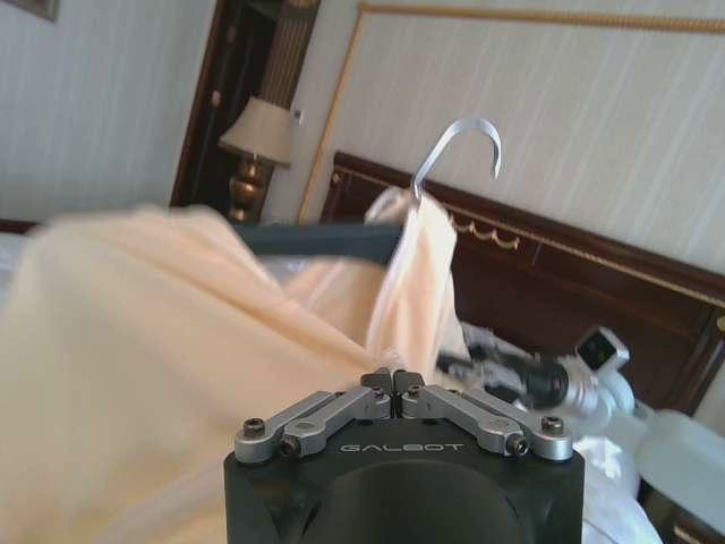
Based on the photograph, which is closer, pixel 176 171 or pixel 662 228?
pixel 662 228

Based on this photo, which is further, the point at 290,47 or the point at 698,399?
the point at 290,47

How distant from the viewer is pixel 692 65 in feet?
5.100

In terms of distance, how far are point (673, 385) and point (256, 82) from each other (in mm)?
3434

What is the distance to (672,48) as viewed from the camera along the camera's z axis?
159.3cm

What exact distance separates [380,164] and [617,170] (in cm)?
109.4

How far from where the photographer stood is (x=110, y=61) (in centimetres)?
302.3

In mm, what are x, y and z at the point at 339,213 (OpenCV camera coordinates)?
(-138, -357, 2481)

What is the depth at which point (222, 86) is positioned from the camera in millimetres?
3512

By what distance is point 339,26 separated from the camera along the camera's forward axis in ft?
8.471

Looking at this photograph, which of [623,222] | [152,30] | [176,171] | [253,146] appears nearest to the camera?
[623,222]

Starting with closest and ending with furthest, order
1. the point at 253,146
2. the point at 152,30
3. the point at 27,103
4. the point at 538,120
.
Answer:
the point at 538,120 < the point at 253,146 < the point at 27,103 < the point at 152,30

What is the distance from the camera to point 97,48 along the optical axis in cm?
294.0

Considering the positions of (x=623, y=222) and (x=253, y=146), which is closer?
(x=623, y=222)

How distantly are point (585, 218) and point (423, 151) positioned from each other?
844mm

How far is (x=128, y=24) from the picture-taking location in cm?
301.5

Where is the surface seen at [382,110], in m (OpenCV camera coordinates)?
(0.097, -0.892, 2.371)

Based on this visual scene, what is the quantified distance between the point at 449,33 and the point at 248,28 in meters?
1.992

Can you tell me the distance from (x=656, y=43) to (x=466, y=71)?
2.482 ft

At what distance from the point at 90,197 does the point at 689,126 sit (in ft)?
11.795

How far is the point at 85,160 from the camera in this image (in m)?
3.146

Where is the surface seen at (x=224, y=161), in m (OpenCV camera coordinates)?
(-1.138, -0.950, 3.631)

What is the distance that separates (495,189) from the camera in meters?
1.974
